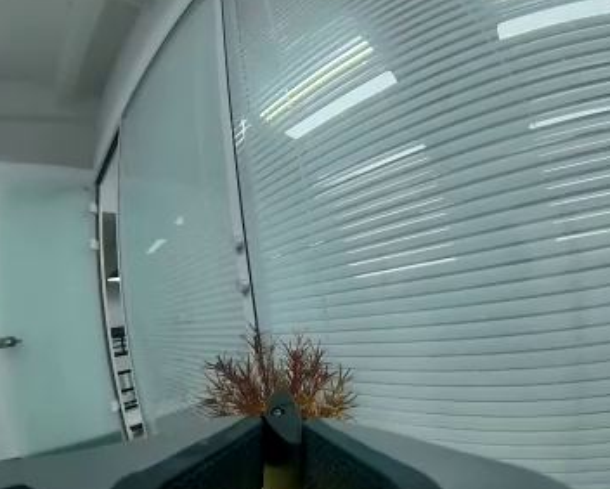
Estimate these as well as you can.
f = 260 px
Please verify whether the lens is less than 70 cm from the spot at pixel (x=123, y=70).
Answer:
Nope
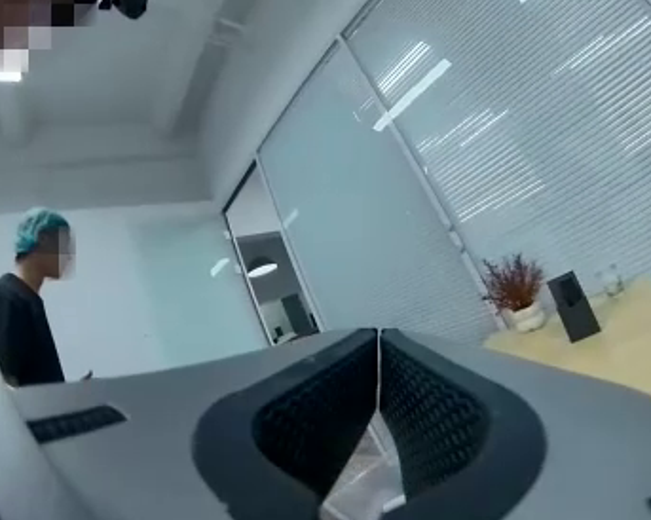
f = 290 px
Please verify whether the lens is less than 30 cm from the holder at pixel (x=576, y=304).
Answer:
Nope
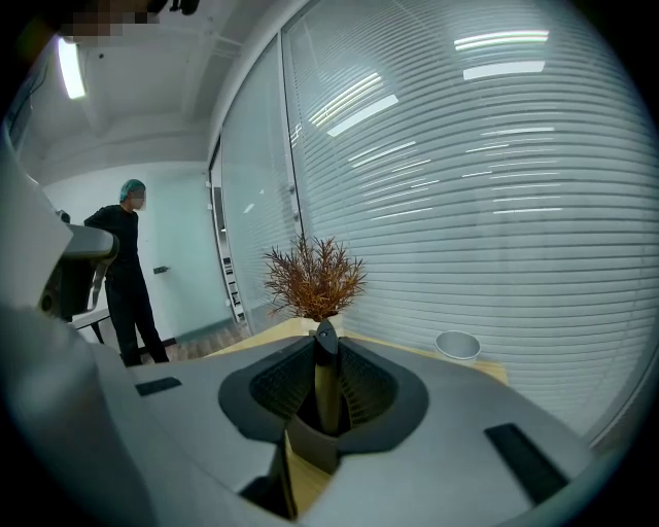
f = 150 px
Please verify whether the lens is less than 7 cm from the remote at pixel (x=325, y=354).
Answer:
Nope
